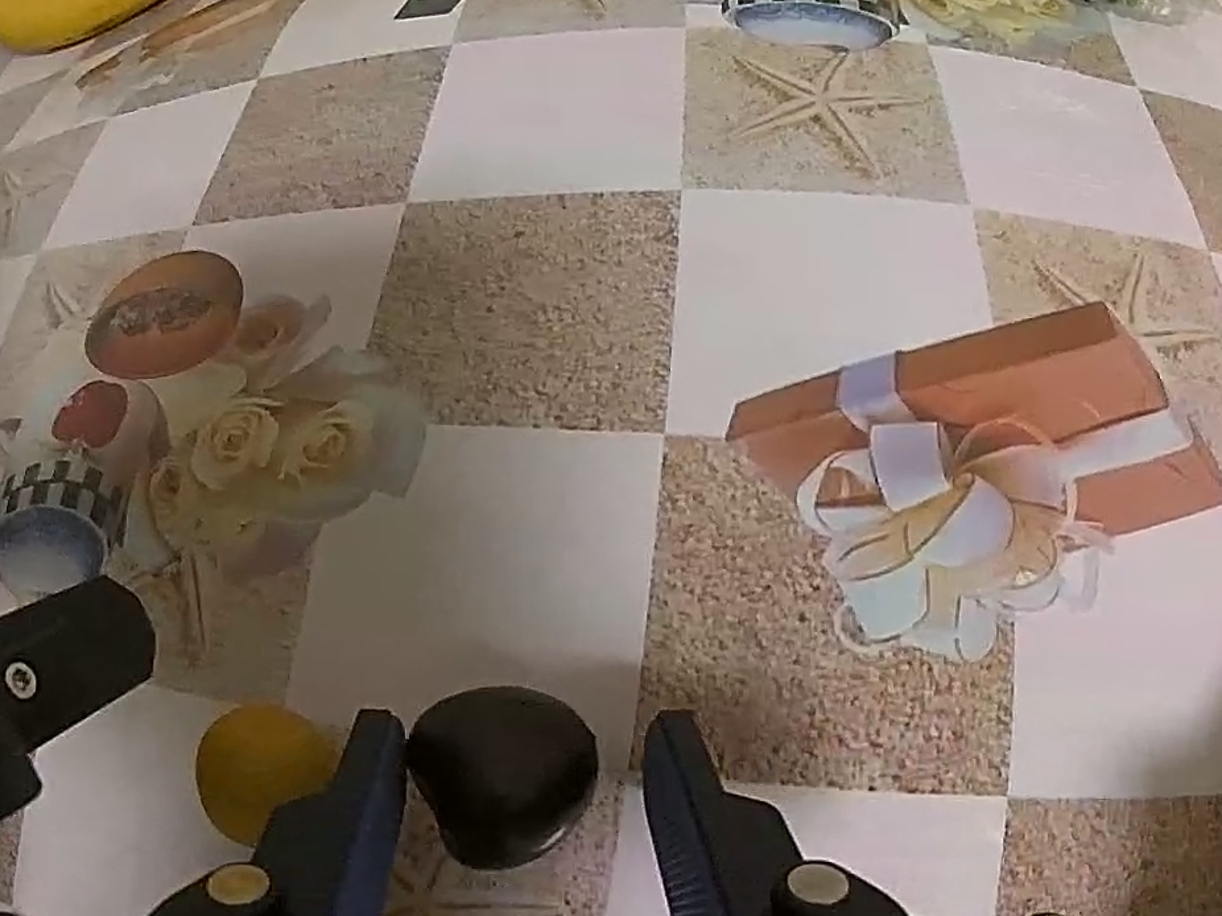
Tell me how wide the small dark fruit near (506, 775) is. 1.1 inches.
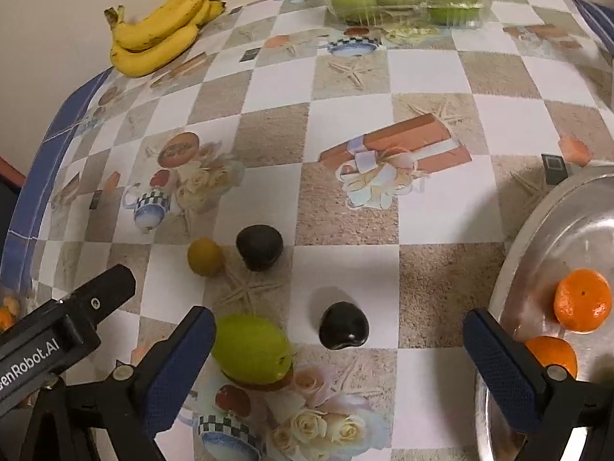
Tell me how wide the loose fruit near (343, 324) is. 1.1 inches.
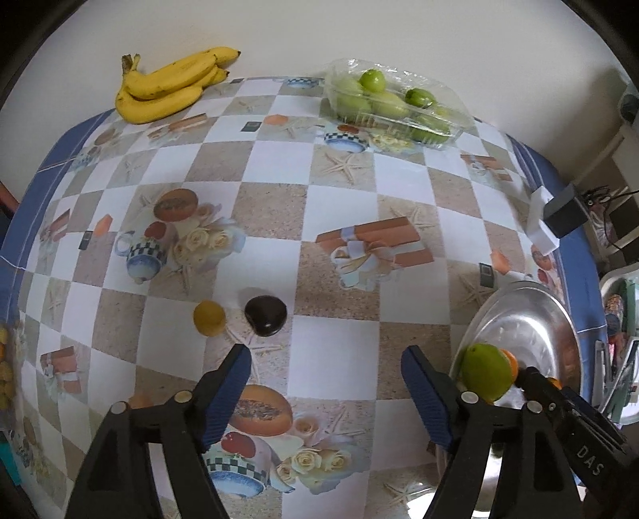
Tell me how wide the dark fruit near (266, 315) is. 1.1 inches.
